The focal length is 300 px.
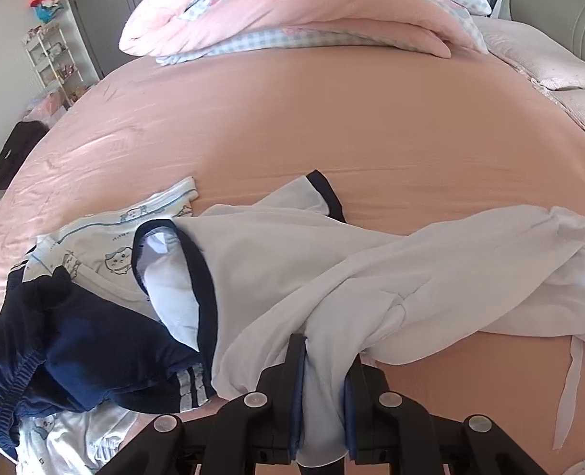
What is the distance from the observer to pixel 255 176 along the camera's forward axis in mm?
347

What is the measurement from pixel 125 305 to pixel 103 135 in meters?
0.50

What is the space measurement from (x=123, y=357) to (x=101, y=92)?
106.3 cm

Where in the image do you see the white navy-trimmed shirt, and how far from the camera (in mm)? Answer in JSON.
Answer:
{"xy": [373, 264], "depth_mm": 166}

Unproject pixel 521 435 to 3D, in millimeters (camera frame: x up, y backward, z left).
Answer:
(-147, -133, -170)

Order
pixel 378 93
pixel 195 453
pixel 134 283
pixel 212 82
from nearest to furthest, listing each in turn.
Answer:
1. pixel 195 453
2. pixel 134 283
3. pixel 378 93
4. pixel 212 82

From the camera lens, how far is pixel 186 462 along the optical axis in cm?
5.9

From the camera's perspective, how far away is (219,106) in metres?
0.49

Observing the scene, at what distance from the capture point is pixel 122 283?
27.4 centimetres

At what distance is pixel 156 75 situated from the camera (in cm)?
73.9

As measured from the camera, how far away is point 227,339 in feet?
0.52

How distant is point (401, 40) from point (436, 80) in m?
0.20

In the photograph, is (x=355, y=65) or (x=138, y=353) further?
(x=355, y=65)

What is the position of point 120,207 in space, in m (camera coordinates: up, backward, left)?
(0.046, -0.364, 0.242)

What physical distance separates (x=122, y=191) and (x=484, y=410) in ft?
1.63

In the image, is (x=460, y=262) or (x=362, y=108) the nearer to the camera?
(x=460, y=262)

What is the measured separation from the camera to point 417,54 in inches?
22.25

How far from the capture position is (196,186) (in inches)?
13.95
